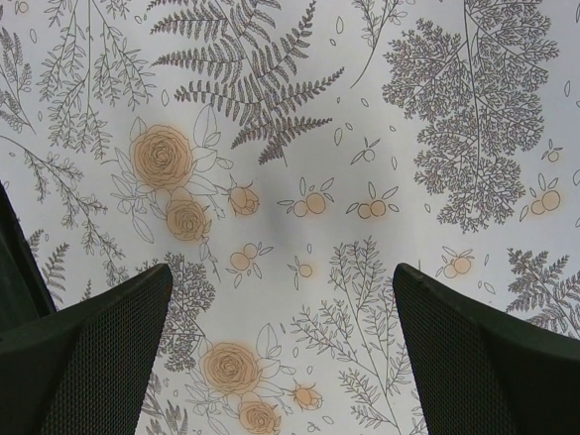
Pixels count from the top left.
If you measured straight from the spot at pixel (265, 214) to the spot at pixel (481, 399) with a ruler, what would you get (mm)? ~171 millimetres
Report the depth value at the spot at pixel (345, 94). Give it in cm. It's about 22.0 centimetres away.
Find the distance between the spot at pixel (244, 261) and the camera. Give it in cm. Estimated at 24.7 centimetres.
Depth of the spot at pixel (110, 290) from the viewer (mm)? Depth: 112 millimetres.
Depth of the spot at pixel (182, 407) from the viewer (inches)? Estimated at 10.8 inches.
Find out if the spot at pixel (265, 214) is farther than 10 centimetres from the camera Yes.
